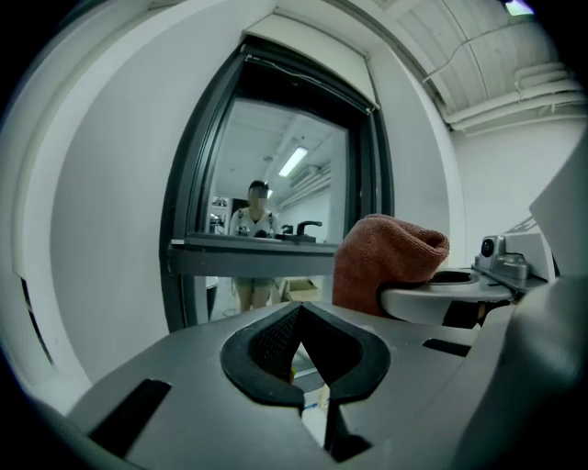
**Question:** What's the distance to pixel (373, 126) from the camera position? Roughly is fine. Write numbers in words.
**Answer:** Five hundred fifty millimetres

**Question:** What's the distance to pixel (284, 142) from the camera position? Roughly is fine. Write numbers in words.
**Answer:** Two thousand one hundred forty-two millimetres

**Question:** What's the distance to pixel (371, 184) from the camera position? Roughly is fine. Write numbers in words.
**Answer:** Five hundred sixty millimetres

